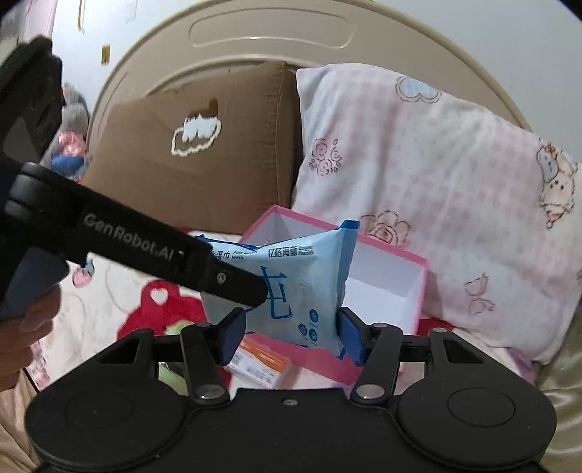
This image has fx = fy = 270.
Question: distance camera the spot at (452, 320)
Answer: 42 cm

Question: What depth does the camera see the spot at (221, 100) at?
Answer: 47 cm

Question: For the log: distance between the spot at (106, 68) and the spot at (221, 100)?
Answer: 80 cm

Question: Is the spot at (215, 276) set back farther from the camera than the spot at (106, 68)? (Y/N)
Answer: N

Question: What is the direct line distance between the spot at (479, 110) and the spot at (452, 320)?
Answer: 37 cm

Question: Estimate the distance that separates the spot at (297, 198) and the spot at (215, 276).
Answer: 43 cm

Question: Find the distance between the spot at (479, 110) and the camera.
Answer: 32 cm

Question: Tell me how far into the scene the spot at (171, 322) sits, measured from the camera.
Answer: 42 cm

